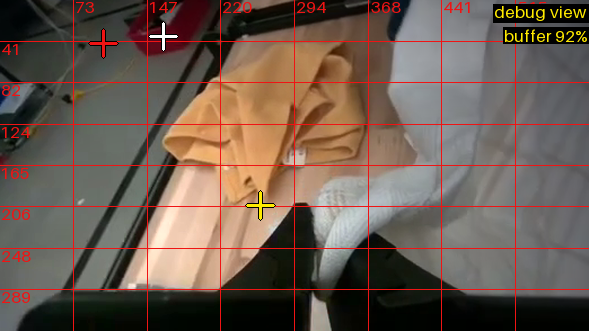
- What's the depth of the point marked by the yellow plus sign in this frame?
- Maybe 0.56 m.
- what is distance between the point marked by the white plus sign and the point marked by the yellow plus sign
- They're about 2.46 m apart.
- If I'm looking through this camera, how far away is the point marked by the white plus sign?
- Roughly 2.60 m from the viewpoint.
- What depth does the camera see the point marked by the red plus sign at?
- It's roughly 3.28 m from the lens.
